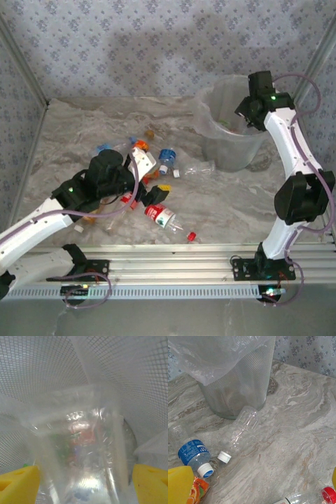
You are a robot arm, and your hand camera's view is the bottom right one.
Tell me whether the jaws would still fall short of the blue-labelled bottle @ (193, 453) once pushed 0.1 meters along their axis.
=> Yes
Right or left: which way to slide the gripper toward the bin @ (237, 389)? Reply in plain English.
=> Relative to the end effector, the bin @ (237, 389) falls on the left.
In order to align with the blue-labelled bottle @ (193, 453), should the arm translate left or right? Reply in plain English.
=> The side of the gripper that the blue-labelled bottle @ (193, 453) is on is the left.
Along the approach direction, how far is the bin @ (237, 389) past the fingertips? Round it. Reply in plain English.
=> The forward offset of the bin @ (237, 389) from the gripper's fingertips along the approach axis is 30 centimeters.
